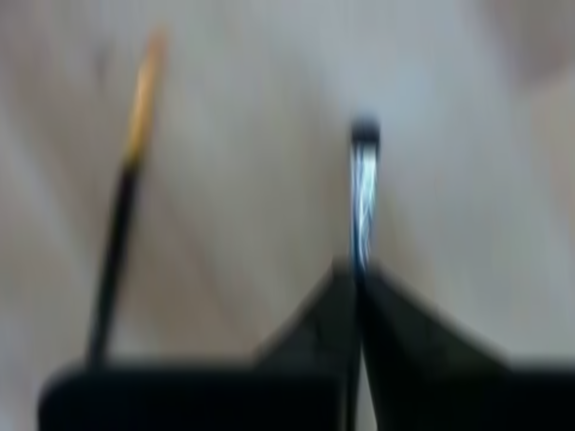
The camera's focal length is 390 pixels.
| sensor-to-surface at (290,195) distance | 11.5 centimetres. |
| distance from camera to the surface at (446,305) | 11.5 centimetres. |
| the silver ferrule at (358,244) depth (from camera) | 11.0 centimetres. |
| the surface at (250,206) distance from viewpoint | 11.6 centimetres. |
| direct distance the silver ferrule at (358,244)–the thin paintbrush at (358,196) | 1.4 centimetres. |
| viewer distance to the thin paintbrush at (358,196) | 11.1 centimetres. |
